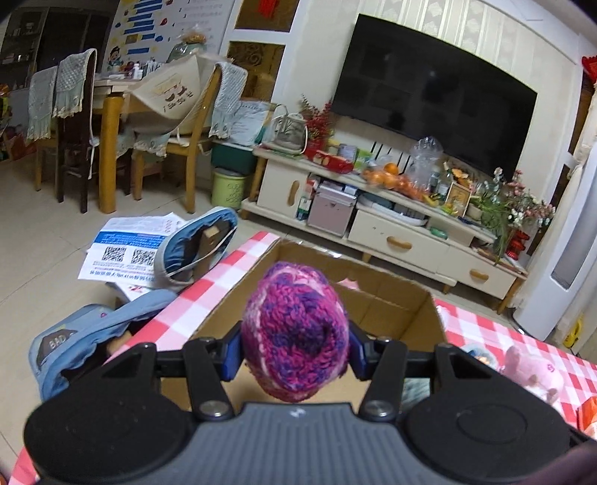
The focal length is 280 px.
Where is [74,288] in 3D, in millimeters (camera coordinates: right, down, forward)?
(-802, 100, 761)

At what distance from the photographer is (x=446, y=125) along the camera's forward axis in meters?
1.19

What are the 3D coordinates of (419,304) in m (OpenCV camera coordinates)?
(0.151, 0.053, 0.317)

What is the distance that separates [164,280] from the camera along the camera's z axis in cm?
43.9

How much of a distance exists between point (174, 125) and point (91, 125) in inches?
18.54

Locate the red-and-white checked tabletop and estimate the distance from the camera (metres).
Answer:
(500, 338), 0.425 metres

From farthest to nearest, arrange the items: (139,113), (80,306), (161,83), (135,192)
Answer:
(135,192)
(139,113)
(161,83)
(80,306)

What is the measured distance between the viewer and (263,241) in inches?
20.26

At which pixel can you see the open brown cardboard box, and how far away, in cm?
[387, 294], 32.9 cm

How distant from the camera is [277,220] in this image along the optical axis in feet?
4.66

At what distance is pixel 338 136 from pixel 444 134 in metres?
0.59

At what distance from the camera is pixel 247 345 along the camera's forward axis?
11.5 centimetres

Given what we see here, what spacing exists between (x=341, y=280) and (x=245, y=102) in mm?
1496

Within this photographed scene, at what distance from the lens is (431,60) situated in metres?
1.05

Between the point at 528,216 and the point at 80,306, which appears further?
the point at 528,216

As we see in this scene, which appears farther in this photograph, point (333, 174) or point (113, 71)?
point (113, 71)

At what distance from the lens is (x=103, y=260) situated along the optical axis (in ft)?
1.49

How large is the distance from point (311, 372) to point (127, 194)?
1.75 meters

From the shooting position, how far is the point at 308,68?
1290mm

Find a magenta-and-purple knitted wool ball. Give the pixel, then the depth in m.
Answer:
(295, 332), 0.109 m
